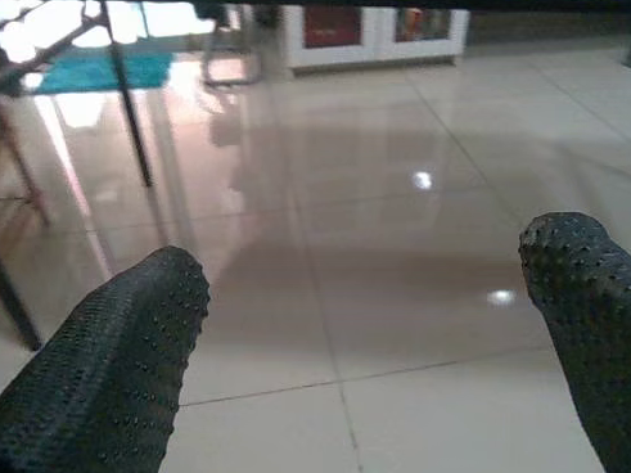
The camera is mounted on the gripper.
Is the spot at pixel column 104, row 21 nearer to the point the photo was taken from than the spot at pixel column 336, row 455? No.
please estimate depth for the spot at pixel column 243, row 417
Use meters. The spot at pixel column 243, row 417 sits about 0.916 m away.
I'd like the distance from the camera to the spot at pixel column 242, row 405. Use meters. That's 0.931 m.
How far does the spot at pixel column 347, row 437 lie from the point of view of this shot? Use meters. Roughly 0.884 m from the viewpoint.
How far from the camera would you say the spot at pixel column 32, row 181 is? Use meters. Somewhere near 1.262 m.
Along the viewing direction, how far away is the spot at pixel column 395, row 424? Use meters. Its depth is about 0.896 m.
